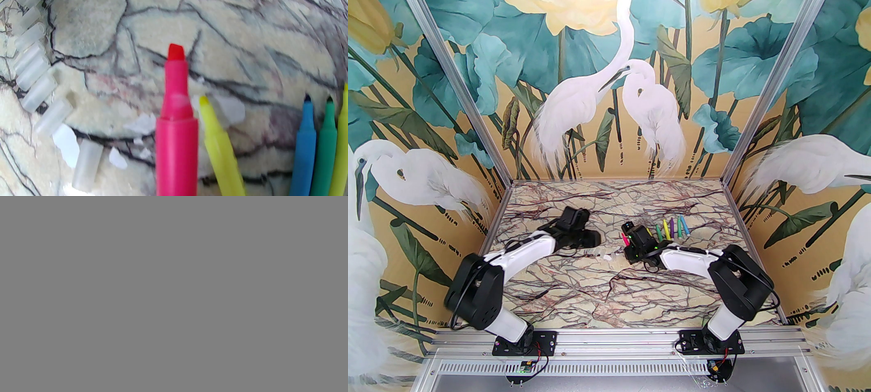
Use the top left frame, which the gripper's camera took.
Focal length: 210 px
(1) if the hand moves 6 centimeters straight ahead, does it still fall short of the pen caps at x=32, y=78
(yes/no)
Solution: yes
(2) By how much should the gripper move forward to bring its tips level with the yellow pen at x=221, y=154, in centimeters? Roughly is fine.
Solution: 3 centimeters
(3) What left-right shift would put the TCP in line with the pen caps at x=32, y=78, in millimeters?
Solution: left by 128 millimeters
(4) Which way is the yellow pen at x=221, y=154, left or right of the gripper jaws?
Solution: right
